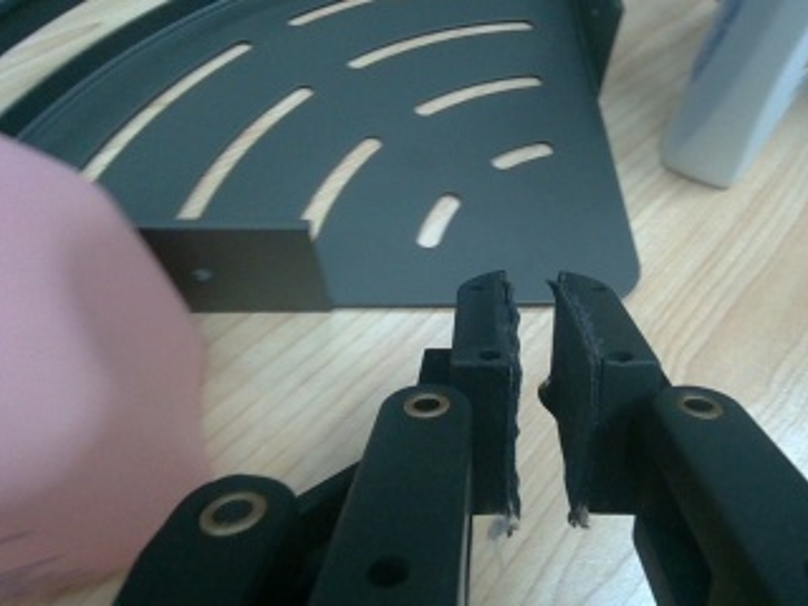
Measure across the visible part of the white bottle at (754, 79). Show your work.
True size ≈ 3.4 cm
Edges: (703, 46), (788, 101)
Size in the image = √((788 - 703)² + (101 - 46)²) = 101 px
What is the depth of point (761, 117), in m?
0.18
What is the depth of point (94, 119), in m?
0.20
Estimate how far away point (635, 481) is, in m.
0.08
